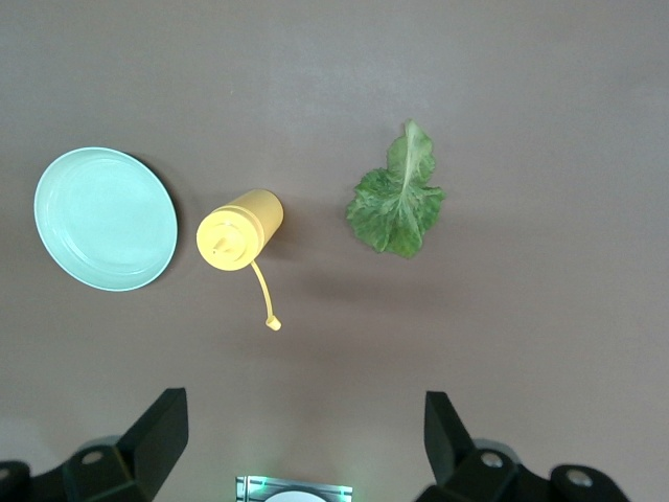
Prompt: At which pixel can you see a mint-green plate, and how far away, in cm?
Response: (106, 217), 56.4cm

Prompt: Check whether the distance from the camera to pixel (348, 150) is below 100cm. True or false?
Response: True.

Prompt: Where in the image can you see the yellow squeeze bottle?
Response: (239, 229)

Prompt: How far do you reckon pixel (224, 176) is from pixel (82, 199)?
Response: Close to 20.4cm.

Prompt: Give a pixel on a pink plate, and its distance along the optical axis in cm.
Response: I'd need a view that shows the pink plate, and this one doesn't.

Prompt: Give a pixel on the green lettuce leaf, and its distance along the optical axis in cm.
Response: (397, 198), 52.4cm

